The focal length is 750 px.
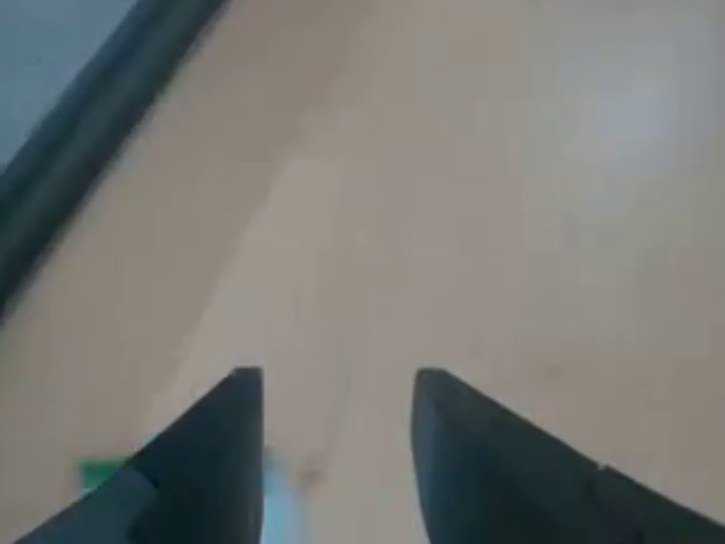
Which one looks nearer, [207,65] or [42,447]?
[42,447]

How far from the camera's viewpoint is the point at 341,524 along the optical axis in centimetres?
18.6

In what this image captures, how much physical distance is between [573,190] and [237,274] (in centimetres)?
11.5

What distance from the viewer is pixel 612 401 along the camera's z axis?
0.22 meters

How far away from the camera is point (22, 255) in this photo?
200mm

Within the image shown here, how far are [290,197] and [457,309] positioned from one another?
0.06 metres

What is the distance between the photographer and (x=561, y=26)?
29.4cm

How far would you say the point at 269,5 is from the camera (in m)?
0.27

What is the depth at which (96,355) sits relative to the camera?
19.4cm

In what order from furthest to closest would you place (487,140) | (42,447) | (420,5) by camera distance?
(420,5)
(487,140)
(42,447)

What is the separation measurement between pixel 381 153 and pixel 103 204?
0.09 m

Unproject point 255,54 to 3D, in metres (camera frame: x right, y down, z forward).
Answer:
(-0.038, -0.076, 0.258)

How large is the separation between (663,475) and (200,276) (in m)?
0.14

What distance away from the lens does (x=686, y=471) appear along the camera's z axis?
21.3cm

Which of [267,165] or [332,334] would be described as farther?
[267,165]

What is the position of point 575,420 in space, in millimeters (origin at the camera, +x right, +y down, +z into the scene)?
(58, 41, 214)

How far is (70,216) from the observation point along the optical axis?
0.21m

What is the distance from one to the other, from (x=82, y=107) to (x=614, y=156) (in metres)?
0.18

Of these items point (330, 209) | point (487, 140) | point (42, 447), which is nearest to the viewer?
point (42, 447)

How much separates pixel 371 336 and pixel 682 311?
0.319ft

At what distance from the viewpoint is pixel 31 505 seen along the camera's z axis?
17.2cm

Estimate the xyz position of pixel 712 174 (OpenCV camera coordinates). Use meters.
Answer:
(0.117, -0.033, 0.270)

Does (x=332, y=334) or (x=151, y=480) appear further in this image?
(x=332, y=334)
